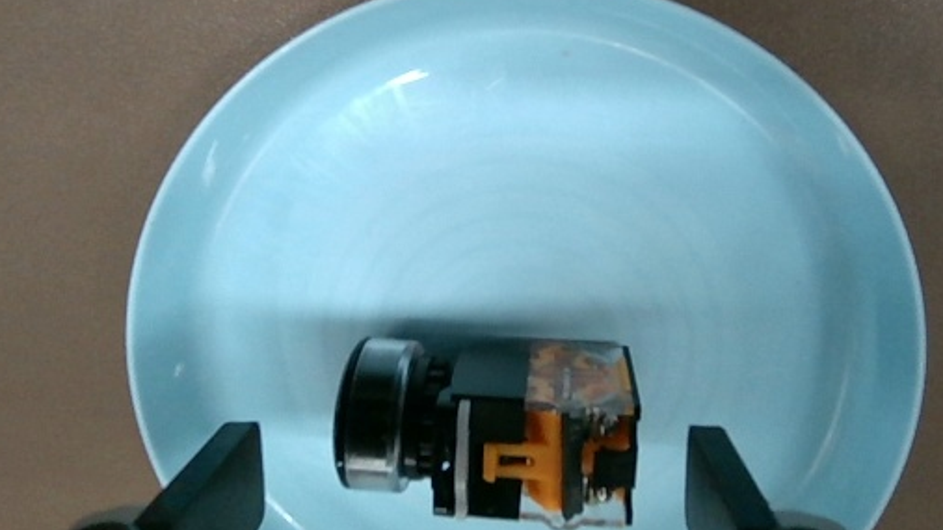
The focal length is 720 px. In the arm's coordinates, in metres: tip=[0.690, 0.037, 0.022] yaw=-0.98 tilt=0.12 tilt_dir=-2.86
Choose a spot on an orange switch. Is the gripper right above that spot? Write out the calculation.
Orange switch: at (508, 432)
Going straight down, the gripper lands at: (474, 464)
Gap right in the picture ≈ 0.008 m
Gap up in the picture ≈ 0.014 m
Picture right, in the arm's axes = (cos(yaw), sin(yaw)) = (cos(-0.98), sin(-0.98)) = (0.557, -0.830)
Picture up, in the arm's axes = (-sin(yaw), cos(yaw)) = (0.830, 0.557)
Move = gap right × picture right + gap up × picture up = 0.008 × (0.557, -0.830) + 0.014 × (0.830, 0.557) = (0.016, 0.001) m
Target = tip + move = (0.690, 0.037) + (0.016, 0.001) = (0.706, 0.038) m
Length of the move = √(0.016² + 0.001²) = 0.016 m
Lined up (within 0.02 m)? 0.016 < 0.02, so yes
